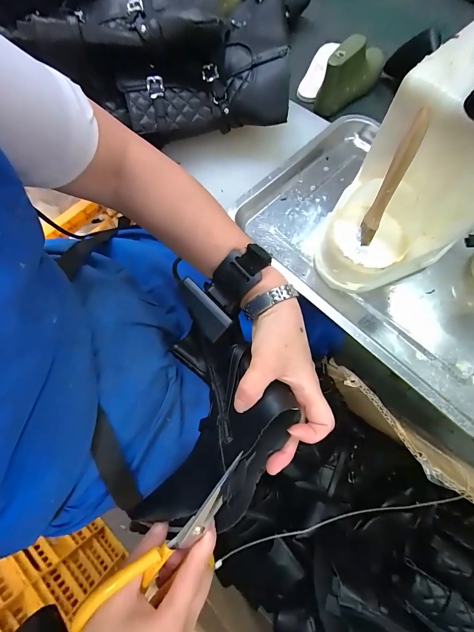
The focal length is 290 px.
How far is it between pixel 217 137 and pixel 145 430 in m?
0.387

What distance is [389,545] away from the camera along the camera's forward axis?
0.456 m

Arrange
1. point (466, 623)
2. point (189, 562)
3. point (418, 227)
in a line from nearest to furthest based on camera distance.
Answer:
point (189, 562) → point (418, 227) → point (466, 623)

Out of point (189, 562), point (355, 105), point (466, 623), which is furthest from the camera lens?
point (355, 105)

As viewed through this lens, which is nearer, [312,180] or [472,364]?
[472,364]

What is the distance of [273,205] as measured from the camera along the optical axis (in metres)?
0.395

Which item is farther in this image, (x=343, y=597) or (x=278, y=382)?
(x=343, y=597)

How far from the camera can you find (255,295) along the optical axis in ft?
0.850

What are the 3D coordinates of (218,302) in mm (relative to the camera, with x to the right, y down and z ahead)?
(-18, -13, 281)

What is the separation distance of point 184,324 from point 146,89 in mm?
299

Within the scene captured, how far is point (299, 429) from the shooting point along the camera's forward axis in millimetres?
240

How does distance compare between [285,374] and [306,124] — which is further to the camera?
[306,124]

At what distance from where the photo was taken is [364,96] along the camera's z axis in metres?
0.539

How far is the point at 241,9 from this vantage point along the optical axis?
56.3cm

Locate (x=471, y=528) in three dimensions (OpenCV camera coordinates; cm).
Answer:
(32.2, 29.2, 39.7)

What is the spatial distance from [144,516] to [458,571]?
1.326ft

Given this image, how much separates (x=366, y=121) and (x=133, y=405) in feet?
1.629

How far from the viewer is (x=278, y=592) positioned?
0.524 meters

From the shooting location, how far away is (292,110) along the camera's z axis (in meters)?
0.462

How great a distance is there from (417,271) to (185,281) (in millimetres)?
282

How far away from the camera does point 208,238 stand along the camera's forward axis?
0.852 feet

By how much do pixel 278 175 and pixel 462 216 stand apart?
216 millimetres

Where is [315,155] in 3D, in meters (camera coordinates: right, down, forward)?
(0.113, -0.230, 0.416)
